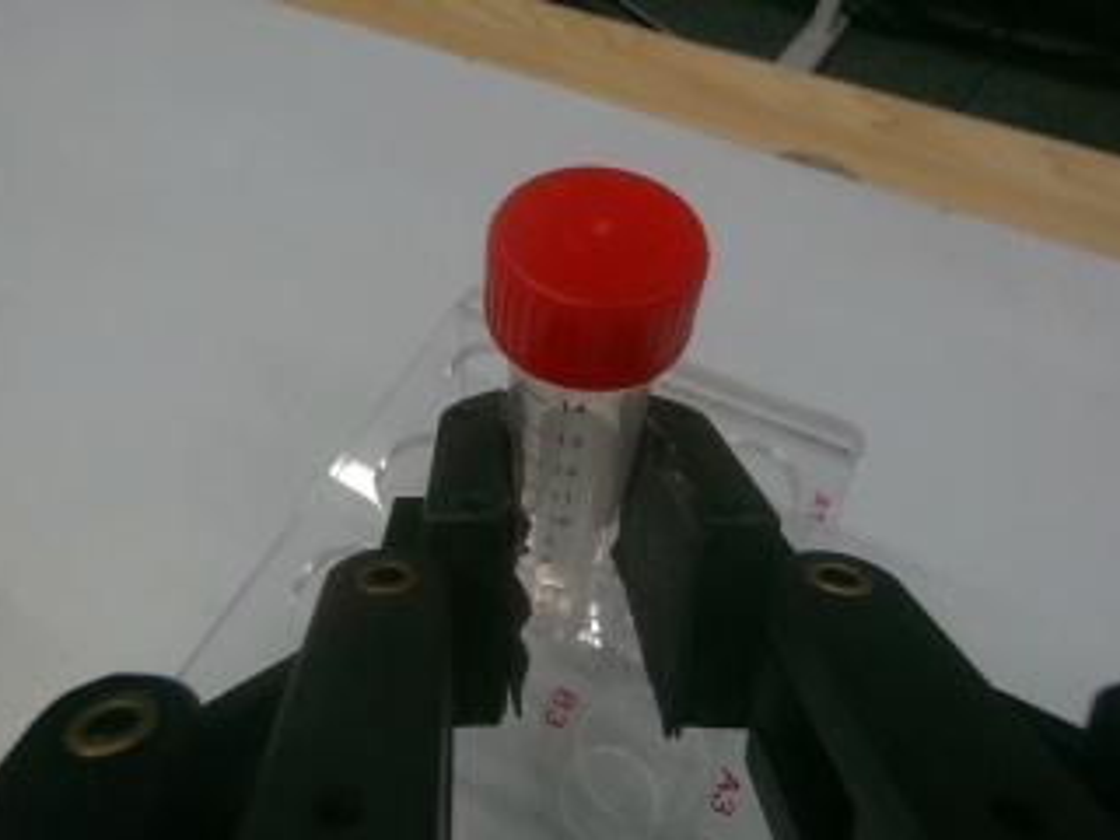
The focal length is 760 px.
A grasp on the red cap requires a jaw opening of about 1.6 cm.
